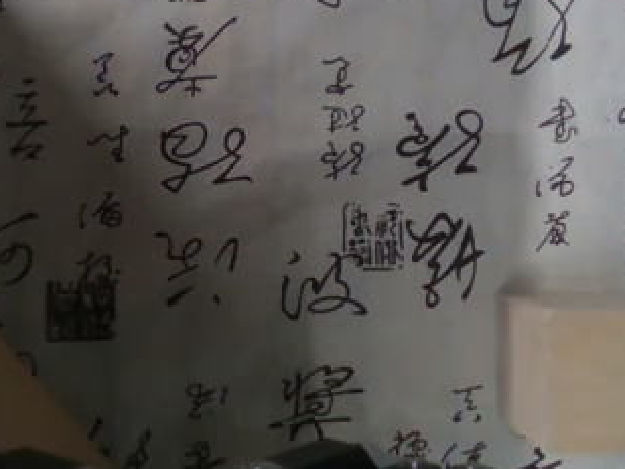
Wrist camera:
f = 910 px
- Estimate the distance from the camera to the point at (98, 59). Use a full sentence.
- The distance between the lens and the point at (98, 59) is 41.0 cm.
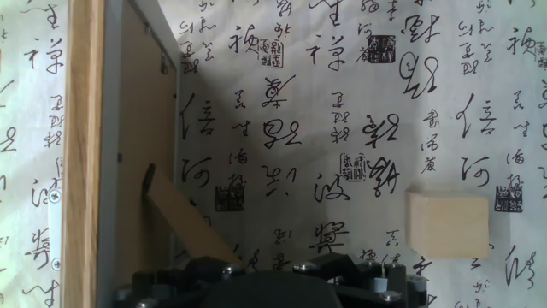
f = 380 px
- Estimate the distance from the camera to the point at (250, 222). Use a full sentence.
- The distance between the lens and the point at (250, 222) is 42.3 cm.
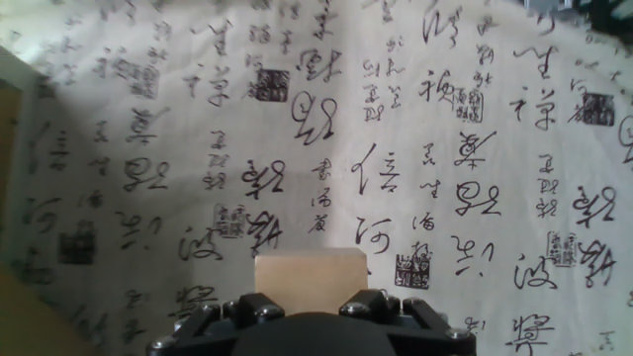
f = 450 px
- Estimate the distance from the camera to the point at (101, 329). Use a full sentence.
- The distance between the lens and the point at (101, 329) is 40.5 cm.
